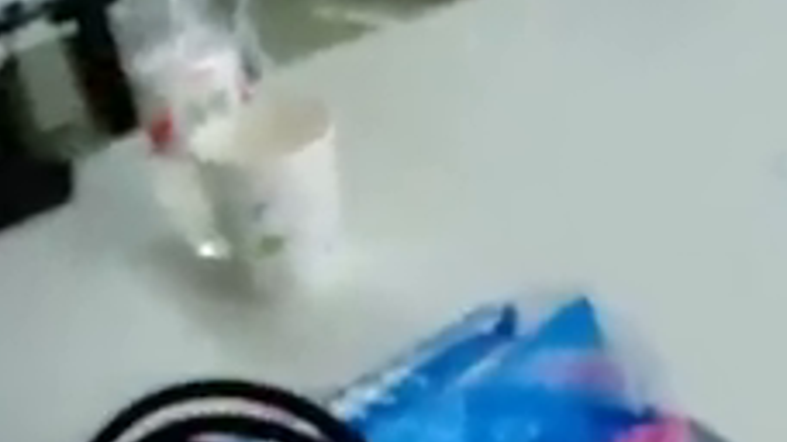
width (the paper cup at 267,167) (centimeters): 6
